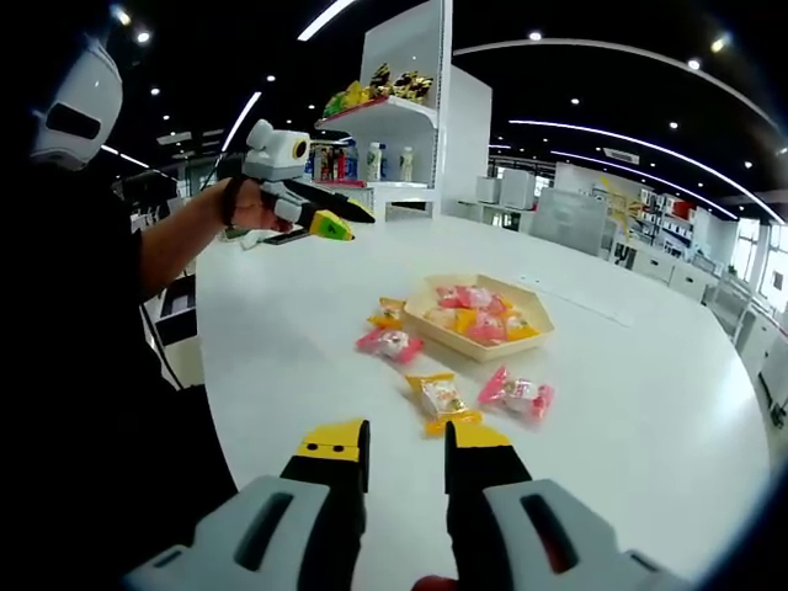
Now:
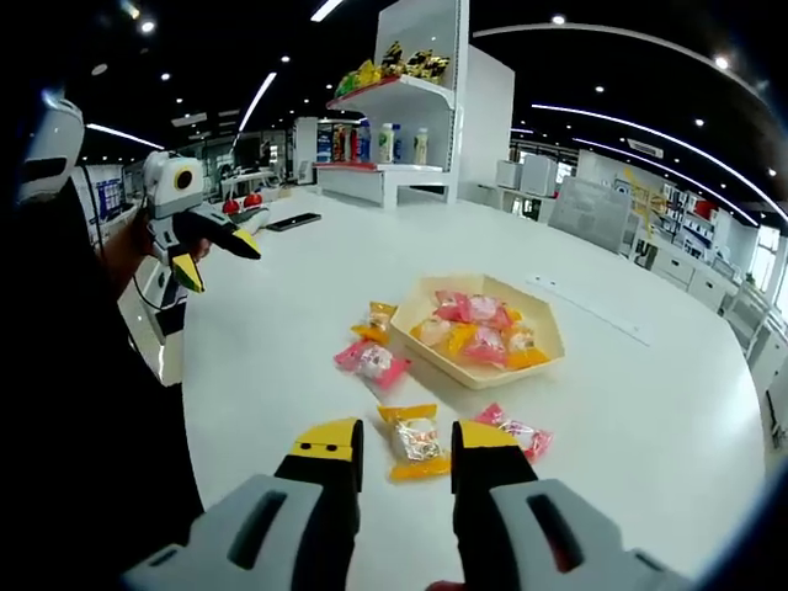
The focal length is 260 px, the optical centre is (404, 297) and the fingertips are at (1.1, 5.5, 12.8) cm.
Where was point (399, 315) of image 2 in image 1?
[409, 306]
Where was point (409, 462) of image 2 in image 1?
[439, 417]
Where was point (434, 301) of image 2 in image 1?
[436, 295]
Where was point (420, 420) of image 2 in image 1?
[444, 382]
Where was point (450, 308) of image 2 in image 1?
[451, 299]
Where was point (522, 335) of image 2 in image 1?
[516, 318]
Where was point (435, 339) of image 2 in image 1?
[444, 322]
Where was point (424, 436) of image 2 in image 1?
[450, 392]
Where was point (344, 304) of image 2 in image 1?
[351, 304]
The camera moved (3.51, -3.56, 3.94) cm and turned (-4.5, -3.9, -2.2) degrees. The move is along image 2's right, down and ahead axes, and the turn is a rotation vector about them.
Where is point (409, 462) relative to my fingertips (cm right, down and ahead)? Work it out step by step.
Match in image 1: (439, 417)
Lens distortion: too large to triangulate
Depth by eye ≈ 16.1 cm
Right of the camera ≈ 0.3 cm
Down from the camera ≈ 12.0 cm
From the fingertips = (right, down, depth) - fingertips = (0.3, 12.0, 16.1) - (1.1, 5.5, 12.8) = (-0.8, 6.5, 3.3) cm
If I closed now, would that point be between the fingertips? no
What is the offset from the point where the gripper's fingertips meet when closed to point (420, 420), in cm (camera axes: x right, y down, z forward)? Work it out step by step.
Match in image 1: (444, 382)
Lens distortion: too large to triangulate
Depth by eye ≈ 18.6 cm
Right of the camera ≈ 1.2 cm
Down from the camera ≈ 9.6 cm
From the fingertips = (right, down, depth) - fingertips = (1.2, 9.6, 18.6) - (1.1, 5.5, 12.8) = (0.1, 4.1, 5.8) cm
If I closed now, would that point be between the fingertips? no
